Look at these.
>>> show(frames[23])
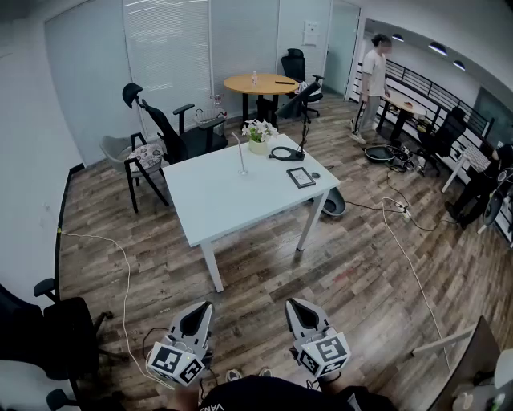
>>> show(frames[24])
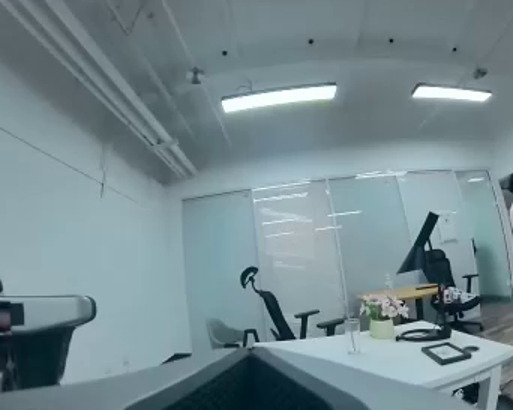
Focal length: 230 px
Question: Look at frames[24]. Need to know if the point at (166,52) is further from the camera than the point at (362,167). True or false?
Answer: false

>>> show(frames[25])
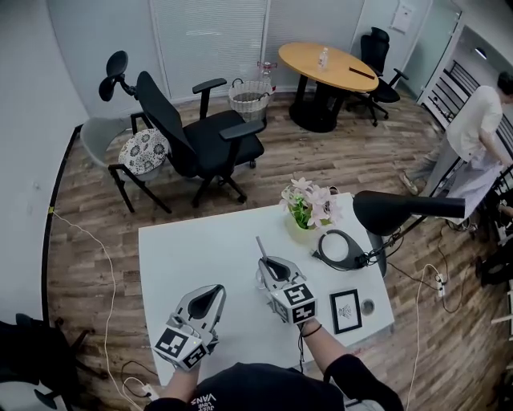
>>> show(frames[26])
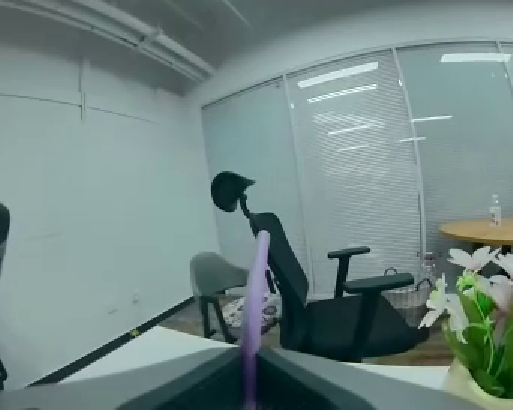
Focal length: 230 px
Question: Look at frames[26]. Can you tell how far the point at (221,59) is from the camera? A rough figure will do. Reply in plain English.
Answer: 8 feet, roughly.

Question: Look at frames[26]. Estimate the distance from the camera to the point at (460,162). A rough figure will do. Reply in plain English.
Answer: Maybe 5 feet.

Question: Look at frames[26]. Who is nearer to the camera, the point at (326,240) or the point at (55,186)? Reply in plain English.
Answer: The point at (55,186), I think.

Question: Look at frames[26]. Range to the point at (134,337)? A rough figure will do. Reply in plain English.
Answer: Roughly 5 feet.

